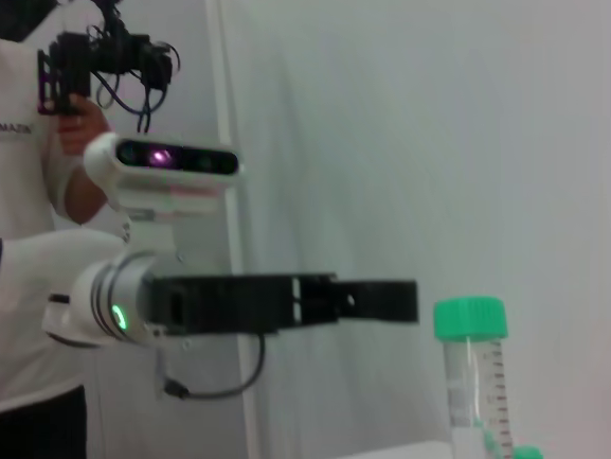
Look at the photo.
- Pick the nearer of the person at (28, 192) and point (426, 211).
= point (426, 211)
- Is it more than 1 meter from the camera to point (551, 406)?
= Nope.
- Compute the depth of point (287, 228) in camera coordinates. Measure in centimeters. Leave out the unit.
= 133.7
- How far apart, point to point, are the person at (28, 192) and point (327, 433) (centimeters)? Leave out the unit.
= 67.4
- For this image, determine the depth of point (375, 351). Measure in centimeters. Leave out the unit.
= 100.9
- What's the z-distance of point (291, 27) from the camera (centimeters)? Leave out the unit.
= 123.9
